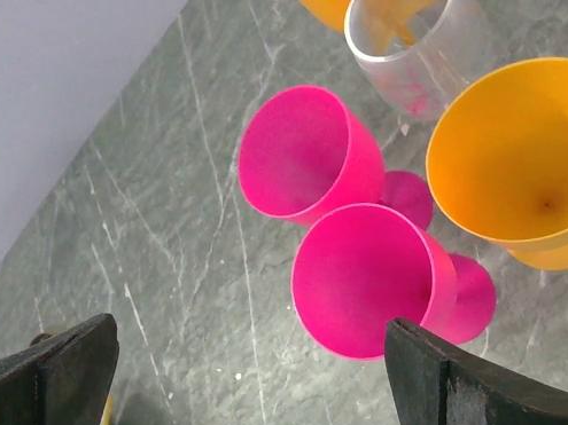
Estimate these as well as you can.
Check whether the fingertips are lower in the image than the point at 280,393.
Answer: nope
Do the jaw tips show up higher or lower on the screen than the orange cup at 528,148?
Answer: lower
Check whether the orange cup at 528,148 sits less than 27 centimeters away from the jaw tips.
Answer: yep
